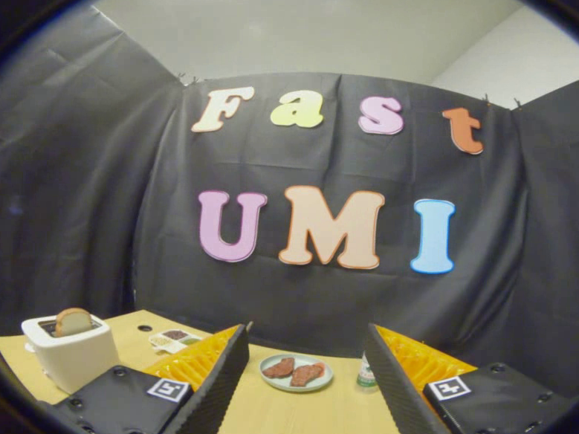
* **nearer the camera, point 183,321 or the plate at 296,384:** the plate at 296,384
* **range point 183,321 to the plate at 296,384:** 66 cm
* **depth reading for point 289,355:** 64 cm
